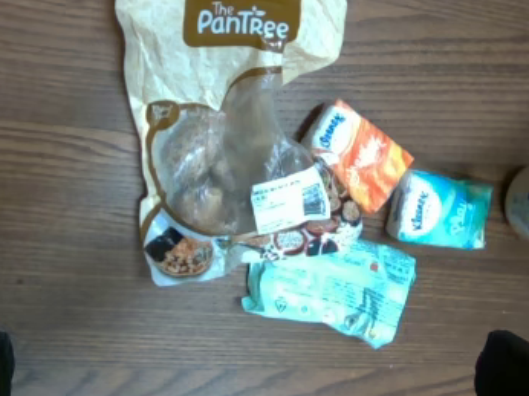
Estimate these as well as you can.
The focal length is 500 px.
Depth-wise, along the approach, the light-green packet at x=340, y=289 lies in front of the fingers by 20.5 centimeters.
To center on the light-green packet at x=340, y=289, the arm must translate right.
Measured at the fingertips, my distance to the orange packet at x=350, y=144 is 27.0 centimeters.
